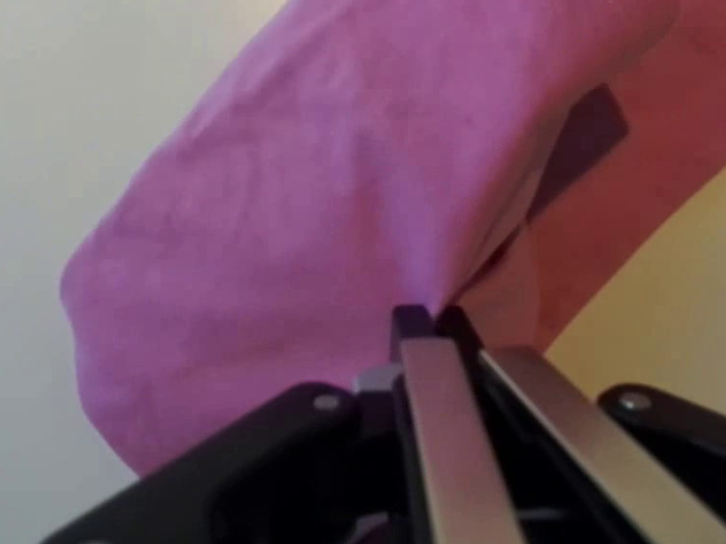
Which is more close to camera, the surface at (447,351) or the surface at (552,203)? Looks like the surface at (447,351).
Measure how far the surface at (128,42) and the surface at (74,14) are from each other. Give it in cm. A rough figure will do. Roughly 2 cm in a straight line.
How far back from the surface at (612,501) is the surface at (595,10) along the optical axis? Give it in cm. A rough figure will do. Around 7 cm, I think.
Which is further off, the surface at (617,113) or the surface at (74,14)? The surface at (74,14) lies farther out.
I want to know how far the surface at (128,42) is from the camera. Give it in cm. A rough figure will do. It's 24 cm away.
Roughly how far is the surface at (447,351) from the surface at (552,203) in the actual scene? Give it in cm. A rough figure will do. The distance is about 9 cm.
